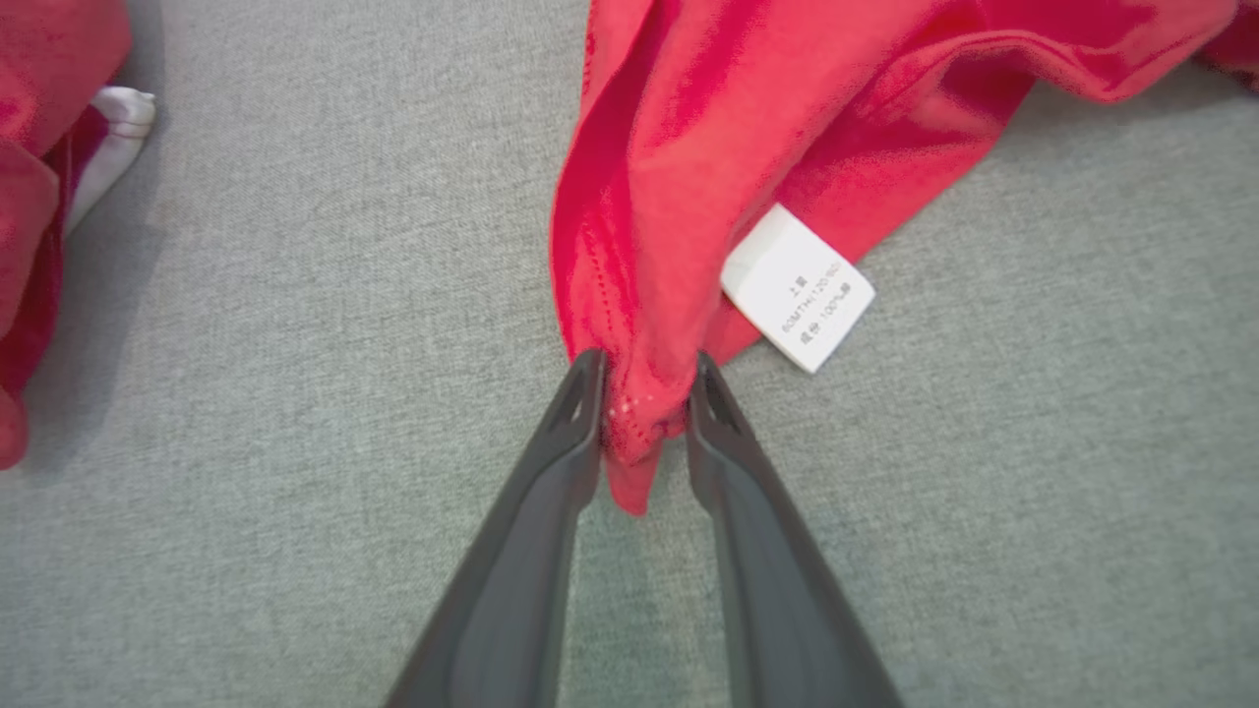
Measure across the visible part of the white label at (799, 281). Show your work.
True span ≈ 2.6 cm
Endpoints: (758, 330), (829, 247)
Apparent span = √((829 - 758)² + (330 - 247)²) = 109 px
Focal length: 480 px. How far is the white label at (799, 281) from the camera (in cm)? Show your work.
Depth = focal length · true span / apparent span = 480 · 2.6 / 109 = 11.4 cm
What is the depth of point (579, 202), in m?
0.114
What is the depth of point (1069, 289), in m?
0.109
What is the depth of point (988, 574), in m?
0.099
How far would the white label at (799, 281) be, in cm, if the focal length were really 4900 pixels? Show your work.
Depth = focal length · true span / apparent span = 4900 · 2.6 / 109 = 116.9 cm
